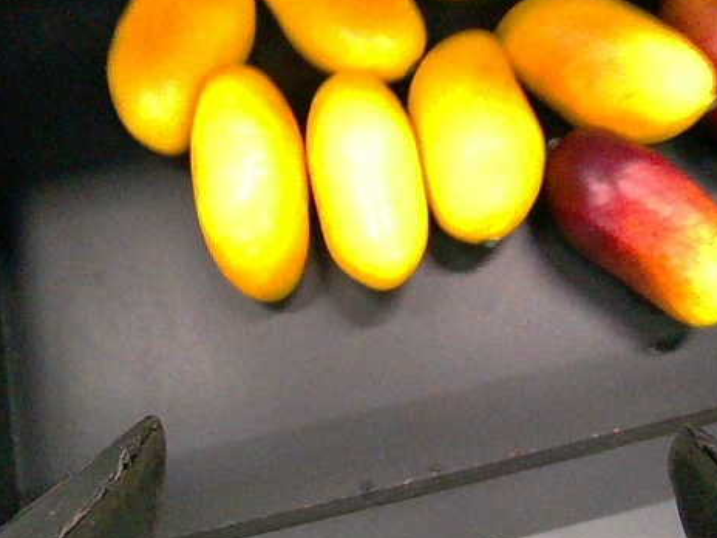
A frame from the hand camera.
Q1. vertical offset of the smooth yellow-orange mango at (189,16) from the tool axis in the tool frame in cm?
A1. 4.0 cm up.

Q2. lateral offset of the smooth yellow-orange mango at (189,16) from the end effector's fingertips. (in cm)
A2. 10.4 cm to the left.

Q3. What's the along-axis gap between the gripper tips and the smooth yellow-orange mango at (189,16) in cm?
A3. 28.3 cm.

